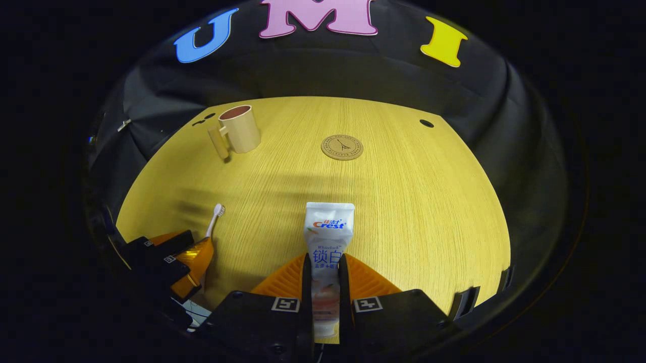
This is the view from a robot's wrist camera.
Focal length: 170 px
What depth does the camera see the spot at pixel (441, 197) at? 24.4 cm.
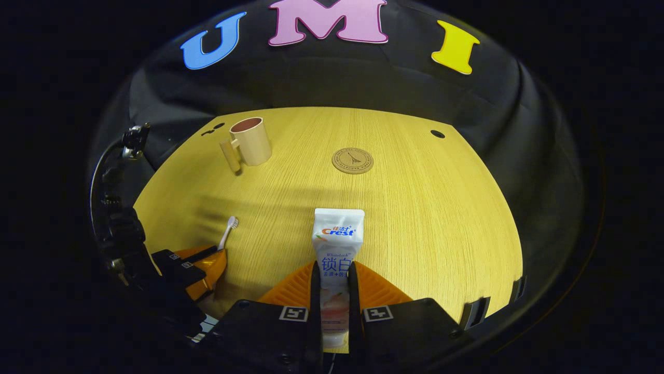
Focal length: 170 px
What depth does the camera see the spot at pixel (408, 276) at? 18.6 cm.
